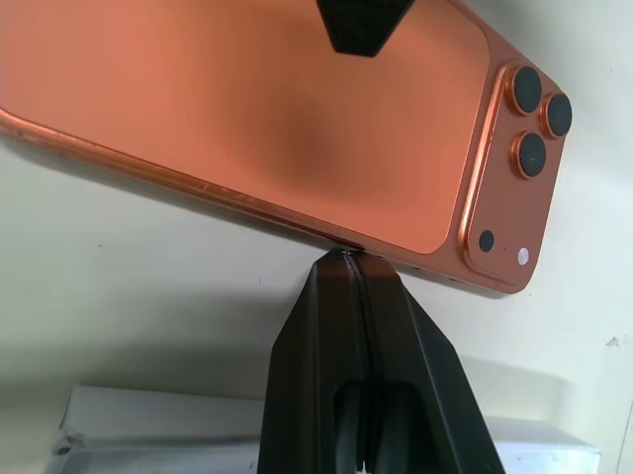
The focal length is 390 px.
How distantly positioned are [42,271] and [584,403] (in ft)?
0.674

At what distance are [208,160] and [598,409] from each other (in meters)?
0.202

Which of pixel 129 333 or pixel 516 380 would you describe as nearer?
pixel 129 333

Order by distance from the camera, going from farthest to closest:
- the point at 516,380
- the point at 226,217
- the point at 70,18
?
the point at 516,380 → the point at 226,217 → the point at 70,18

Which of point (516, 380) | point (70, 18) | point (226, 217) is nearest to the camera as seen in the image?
point (70, 18)

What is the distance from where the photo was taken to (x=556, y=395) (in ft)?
0.515

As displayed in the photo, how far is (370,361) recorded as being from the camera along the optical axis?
61 millimetres

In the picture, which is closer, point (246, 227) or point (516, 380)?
point (246, 227)

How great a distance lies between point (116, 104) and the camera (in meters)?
0.070

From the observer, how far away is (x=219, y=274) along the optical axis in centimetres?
9.0

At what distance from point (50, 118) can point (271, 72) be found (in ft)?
0.137

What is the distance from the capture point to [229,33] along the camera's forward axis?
78mm

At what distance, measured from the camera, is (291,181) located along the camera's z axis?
0.270ft

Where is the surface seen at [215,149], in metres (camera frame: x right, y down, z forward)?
(-0.019, -0.017, 0.076)

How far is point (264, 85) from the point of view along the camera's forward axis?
0.081 m

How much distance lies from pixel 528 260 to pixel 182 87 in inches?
4.59

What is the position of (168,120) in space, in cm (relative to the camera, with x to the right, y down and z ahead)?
(-2.7, -2.2, 7.3)

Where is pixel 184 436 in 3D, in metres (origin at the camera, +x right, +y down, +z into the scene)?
(-0.022, 0.035, 0.068)

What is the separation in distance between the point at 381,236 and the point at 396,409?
4.5 cm

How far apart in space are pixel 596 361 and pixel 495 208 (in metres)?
0.112

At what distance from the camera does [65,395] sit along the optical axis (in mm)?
77

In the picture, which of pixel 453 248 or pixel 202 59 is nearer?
pixel 202 59

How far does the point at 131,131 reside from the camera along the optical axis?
0.230ft
